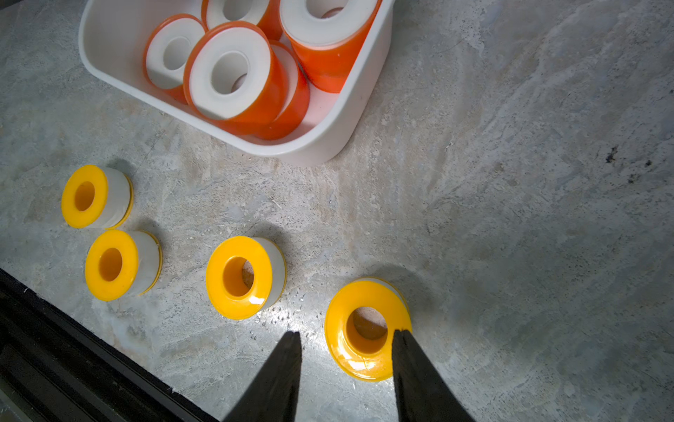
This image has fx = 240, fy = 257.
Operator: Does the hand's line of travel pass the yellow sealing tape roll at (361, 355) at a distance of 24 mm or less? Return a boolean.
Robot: False
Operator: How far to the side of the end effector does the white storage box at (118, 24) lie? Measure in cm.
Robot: It comes to 20.2 cm to the left.
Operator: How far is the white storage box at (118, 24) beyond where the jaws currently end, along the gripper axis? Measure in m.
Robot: It's 0.193 m.
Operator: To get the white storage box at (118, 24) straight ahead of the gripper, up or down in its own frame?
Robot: In the gripper frame, the vertical direction toward the white storage box at (118, 24) is up.
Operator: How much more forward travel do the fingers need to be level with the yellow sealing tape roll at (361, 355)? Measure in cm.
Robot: Still 3.4 cm.
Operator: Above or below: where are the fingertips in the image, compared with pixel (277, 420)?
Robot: The fingertips appear above pixel (277, 420) in the image.
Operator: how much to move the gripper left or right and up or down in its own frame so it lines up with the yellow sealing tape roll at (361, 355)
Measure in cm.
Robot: Move the gripper 1.2 cm to the right and 5.8 cm down.
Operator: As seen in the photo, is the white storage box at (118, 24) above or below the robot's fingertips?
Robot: The white storage box at (118, 24) appears above the robot's fingertips in the photo.
